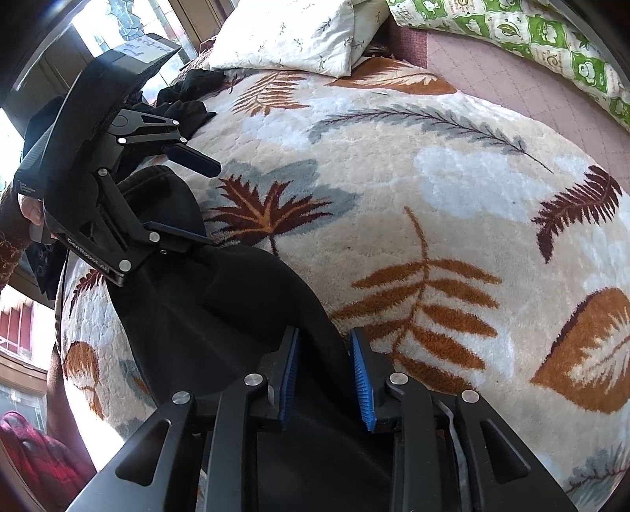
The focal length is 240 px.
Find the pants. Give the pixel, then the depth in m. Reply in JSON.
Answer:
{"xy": [220, 299], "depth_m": 0.132}

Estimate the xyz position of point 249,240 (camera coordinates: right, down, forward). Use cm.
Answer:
(-5.4, -2.2, 17.7)

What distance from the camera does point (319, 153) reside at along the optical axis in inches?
7.87

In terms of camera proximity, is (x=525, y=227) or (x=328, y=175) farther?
(x=328, y=175)

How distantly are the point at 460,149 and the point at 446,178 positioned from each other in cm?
4.6

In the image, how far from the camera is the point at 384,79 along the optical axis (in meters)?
0.245

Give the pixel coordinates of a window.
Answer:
(11,130)

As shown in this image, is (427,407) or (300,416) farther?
(300,416)

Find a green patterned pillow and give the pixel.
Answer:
[531, 36]

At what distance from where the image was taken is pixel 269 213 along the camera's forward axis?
0.183 m

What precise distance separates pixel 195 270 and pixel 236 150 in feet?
0.525

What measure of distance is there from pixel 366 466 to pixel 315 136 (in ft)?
0.853

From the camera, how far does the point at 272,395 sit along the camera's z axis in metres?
0.071

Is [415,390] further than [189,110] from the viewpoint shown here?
No

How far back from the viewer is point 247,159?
0.220 metres

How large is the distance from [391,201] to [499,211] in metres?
0.086

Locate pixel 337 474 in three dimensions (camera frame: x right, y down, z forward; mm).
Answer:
(8, 102, 89)

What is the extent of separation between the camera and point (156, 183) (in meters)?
0.160

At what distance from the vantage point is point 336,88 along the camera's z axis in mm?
253

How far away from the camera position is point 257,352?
0.125 metres
